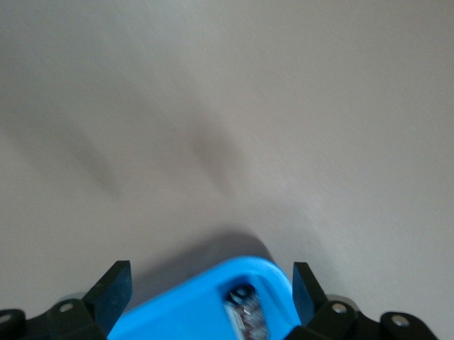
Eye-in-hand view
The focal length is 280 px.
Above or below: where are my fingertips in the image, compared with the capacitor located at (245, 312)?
The fingertips appear above the capacitor located at (245, 312) in the image.
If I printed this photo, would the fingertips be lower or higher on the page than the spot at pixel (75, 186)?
The fingertips are lower in the photo.
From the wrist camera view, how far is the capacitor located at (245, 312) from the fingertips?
It measures 3.2 inches.
